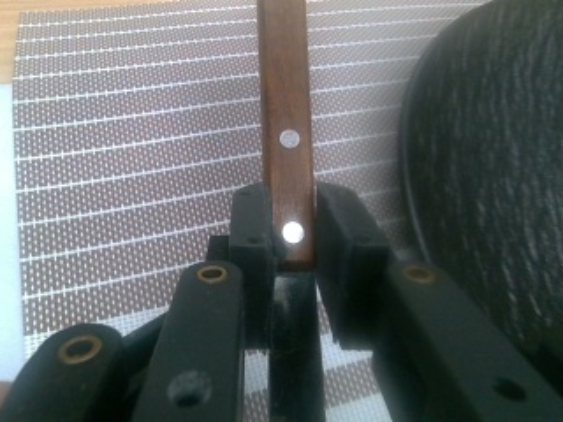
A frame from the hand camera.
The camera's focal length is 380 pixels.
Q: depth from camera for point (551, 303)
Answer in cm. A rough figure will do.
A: 14 centimetres
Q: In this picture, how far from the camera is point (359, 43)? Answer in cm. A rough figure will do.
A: 19 centimetres
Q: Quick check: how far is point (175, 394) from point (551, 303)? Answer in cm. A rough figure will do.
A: 15 centimetres
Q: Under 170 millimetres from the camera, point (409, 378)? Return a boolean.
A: true
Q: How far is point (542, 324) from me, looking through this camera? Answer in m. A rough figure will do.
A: 0.14 metres
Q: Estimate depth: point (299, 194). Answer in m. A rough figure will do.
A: 0.10 metres
